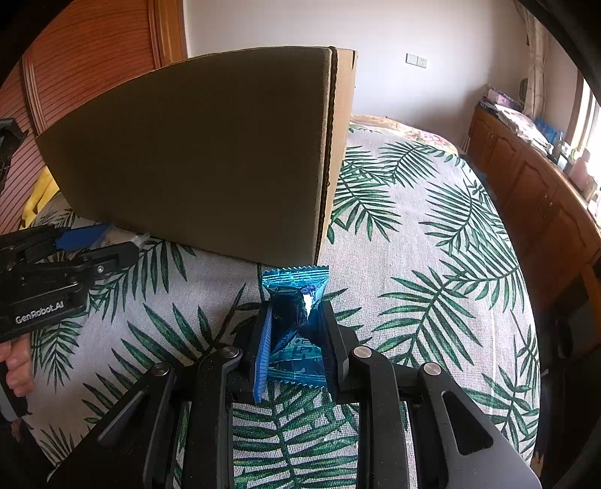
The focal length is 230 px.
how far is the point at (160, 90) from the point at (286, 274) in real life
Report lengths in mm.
Straight line: 105 millimeters.

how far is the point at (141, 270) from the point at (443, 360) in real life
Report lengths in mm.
Straight line: 217 millimeters.

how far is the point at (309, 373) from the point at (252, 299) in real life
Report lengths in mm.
Straight line: 57 millimeters.

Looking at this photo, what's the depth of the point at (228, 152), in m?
It's about 0.088 meters away.

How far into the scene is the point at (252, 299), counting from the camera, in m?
It's about 0.136 meters away.

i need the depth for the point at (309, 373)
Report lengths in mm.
Approximately 101 millimeters.

